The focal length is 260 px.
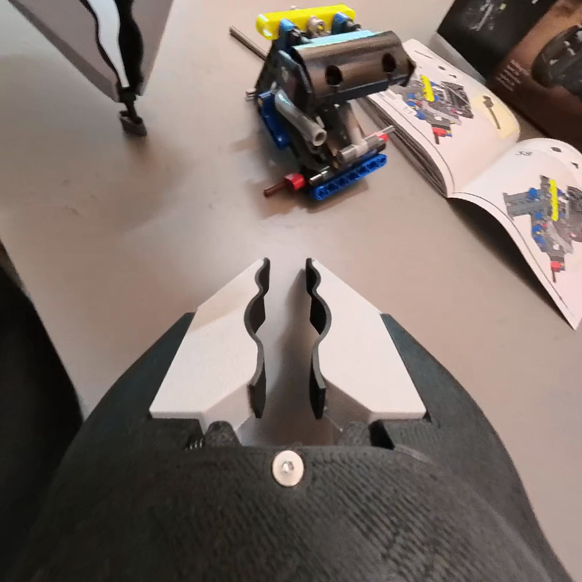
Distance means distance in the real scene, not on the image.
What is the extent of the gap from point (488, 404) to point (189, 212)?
21.2cm

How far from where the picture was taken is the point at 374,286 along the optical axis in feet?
0.547

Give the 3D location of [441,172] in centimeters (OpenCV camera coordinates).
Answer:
(10.9, -8.6, 19.0)

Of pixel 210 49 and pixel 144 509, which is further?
pixel 210 49

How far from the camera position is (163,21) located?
0.112 m

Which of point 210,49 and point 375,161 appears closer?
point 375,161

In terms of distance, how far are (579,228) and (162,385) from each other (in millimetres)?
293

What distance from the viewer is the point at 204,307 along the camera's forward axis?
0.096 meters

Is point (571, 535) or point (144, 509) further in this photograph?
point (571, 535)

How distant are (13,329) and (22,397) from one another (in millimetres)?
32

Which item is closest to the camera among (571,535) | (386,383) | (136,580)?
(136,580)

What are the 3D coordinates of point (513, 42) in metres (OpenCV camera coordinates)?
(0.184, -0.206, 0.215)

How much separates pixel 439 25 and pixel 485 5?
0.168 feet

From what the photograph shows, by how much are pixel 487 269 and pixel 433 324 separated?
2.55 inches

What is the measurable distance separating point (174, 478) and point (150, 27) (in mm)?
165

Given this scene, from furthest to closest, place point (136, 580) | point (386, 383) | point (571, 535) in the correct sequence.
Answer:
point (571, 535)
point (386, 383)
point (136, 580)

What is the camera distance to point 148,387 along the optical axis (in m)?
0.068

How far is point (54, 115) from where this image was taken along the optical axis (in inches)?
5.96

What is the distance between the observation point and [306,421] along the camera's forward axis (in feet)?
0.453

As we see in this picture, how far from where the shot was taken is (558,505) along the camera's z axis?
15.4 centimetres

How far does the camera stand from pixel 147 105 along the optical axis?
0.544 feet

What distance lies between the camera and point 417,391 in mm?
69

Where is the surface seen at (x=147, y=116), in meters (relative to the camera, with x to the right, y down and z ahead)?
(-0.091, -0.111, 0.164)
